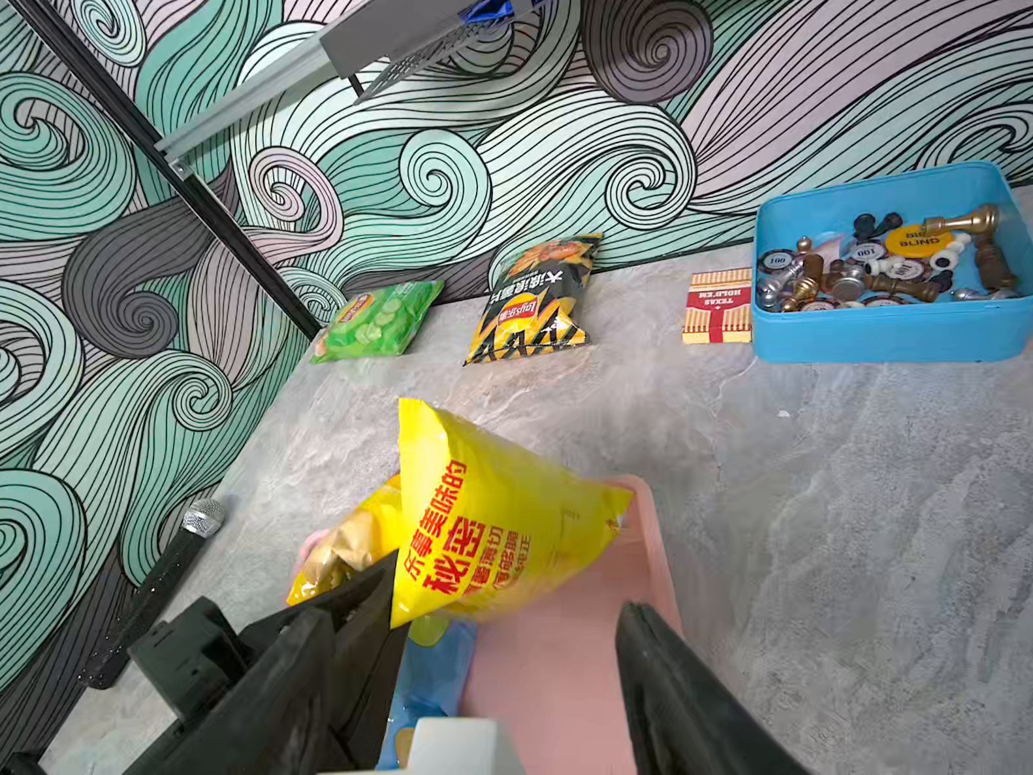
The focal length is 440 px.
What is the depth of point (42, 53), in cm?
63.5
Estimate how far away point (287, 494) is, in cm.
62.4
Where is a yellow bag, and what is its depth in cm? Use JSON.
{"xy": [366, 536], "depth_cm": 23.0}
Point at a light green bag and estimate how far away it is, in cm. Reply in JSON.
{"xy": [375, 327], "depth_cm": 72.8}
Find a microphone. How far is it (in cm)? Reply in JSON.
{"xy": [205, 515], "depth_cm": 63.6}
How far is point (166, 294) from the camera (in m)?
0.758
